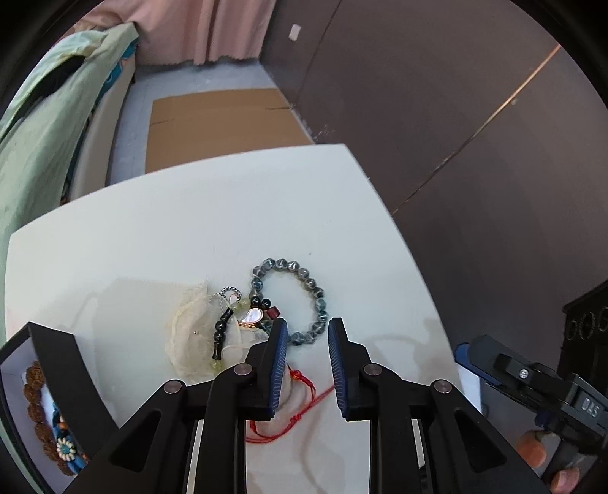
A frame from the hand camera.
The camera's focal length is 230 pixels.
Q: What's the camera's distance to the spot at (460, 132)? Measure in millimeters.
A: Roughly 383 millimeters from the viewpoint.
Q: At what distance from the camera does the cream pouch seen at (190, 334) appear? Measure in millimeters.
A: I'd estimate 134 millimeters.
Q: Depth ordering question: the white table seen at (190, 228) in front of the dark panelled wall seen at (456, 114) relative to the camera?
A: Yes
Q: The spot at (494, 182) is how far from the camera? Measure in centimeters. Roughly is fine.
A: Maybe 35 centimeters.
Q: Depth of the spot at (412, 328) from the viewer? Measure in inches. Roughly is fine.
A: Its depth is about 8 inches.
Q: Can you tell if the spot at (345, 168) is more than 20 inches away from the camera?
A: No
